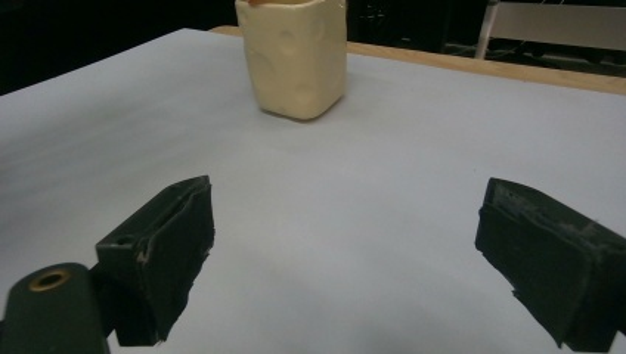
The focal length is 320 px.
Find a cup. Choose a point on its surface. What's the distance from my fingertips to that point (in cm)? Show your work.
Where the fingertips would meet: pixel (337, 195), depth ≈ 11.2 cm
Cup: pixel (293, 30), depth ≈ 26.3 cm
Ahead = object depth - fingertip depth = 26.3 - 11.2 = 15.1 cm
Right of the fingertips ≈ -2.5 cm
Down from the fingertips ≈ -12.7 cm
Total distance = √(ahead² + right² + down²) = √(15.1² + (-2.5)² + (-12.7)²) = 19.9 cm
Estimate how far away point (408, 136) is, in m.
0.293
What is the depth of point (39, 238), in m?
0.235
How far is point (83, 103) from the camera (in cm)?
40.6
